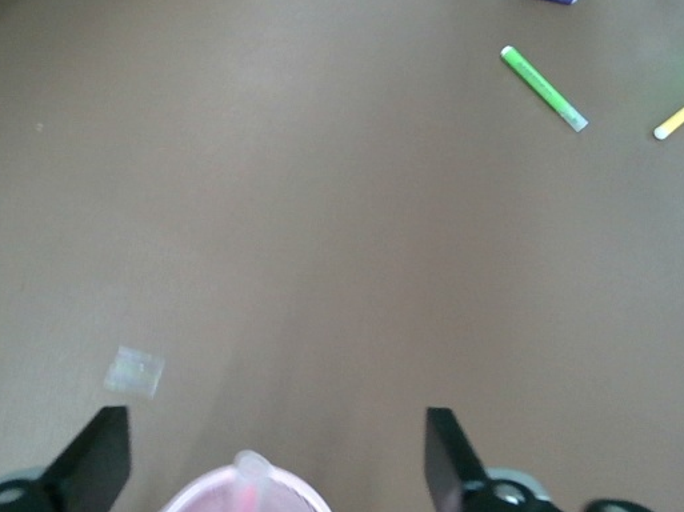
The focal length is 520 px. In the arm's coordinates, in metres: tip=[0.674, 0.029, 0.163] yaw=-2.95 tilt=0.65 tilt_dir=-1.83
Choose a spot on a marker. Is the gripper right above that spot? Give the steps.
Marker: at (246, 492)
Where the gripper would land: (210, 456)
Error right in the image: about 0.014 m
Error up in the image: about -0.019 m
Image right, in the arm's axes = (cos(yaw), sin(yaw)) = (cos(-2.95), sin(-2.95)) = (-0.982, -0.190)
Image up, in the arm's axes = (-sin(yaw), cos(yaw)) = (0.190, -0.982)
Move = error right * image right + error up * image up = 0.014 * (-0.982, -0.190) + (-0.019) * (0.190, -0.982) = (-0.017, 0.016) m
Target = tip + move = (0.674, 0.029) + (-0.017, 0.016) = (0.657, 0.045) m
Distance to move = sqrt((-0.017)^2 + 0.016^2) = 0.023 m
Lined up (within 0.02 m)? 0.023 >= 0.02, so no
